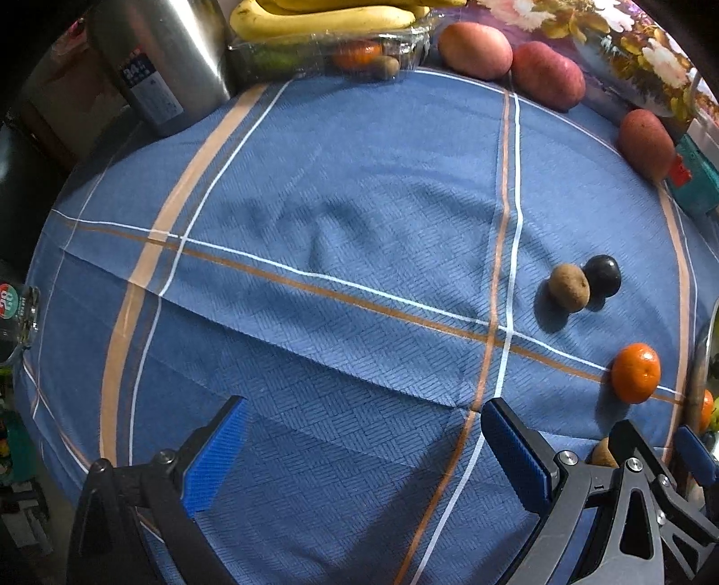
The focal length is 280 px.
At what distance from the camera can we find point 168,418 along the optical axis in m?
0.128

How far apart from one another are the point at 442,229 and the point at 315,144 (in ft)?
0.344

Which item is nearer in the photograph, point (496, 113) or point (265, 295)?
point (265, 295)

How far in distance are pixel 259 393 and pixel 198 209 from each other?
131 millimetres

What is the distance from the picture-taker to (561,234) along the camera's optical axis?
0.450 ft

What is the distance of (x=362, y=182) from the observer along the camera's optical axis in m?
0.149

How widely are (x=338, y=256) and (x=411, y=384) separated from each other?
0.243 ft

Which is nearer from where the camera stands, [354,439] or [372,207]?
[354,439]

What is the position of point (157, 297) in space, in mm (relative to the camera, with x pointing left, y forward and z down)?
(135, 144, -13)

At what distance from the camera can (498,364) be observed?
12.5 cm

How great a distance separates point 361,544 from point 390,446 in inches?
2.41

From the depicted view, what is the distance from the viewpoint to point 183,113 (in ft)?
0.548

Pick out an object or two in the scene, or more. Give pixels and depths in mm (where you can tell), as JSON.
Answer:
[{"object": "orange", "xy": [635, 372]}, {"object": "plum", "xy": [601, 275]}, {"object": "brown fruit", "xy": [568, 286], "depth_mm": 114}]

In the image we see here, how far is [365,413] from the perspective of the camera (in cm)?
12.4

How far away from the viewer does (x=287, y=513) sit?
11.5cm

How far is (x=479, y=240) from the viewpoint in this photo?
139mm

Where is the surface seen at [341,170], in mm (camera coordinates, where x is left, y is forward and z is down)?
(14, 152, -90)
